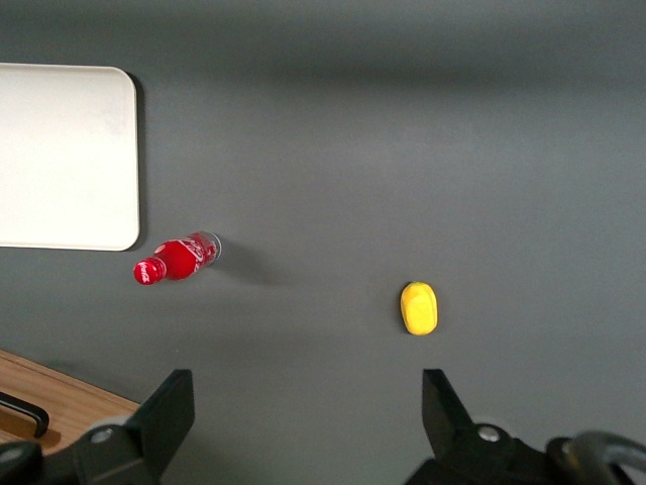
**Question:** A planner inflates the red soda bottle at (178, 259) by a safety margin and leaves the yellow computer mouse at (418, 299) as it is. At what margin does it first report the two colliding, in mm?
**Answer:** About 272 millimeters.

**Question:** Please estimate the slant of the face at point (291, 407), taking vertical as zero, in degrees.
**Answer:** About 90 degrees.

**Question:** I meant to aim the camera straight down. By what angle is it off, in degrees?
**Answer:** About 7 degrees.

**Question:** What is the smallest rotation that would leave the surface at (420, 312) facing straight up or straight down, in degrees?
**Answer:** About 3 degrees.

